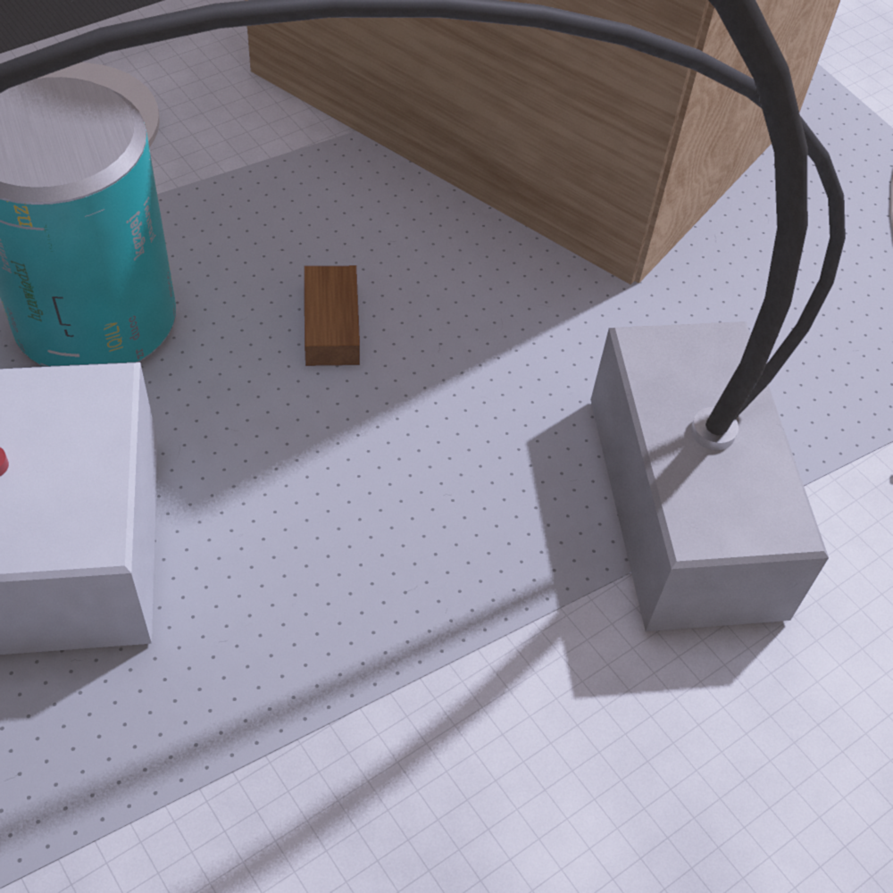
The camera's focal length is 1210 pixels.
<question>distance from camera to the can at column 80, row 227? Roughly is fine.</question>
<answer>47 cm.</answer>
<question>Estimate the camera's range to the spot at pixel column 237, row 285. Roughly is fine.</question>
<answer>58 cm.</answer>
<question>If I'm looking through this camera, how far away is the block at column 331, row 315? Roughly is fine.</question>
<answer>55 cm.</answer>
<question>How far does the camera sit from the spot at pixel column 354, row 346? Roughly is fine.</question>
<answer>54 cm.</answer>
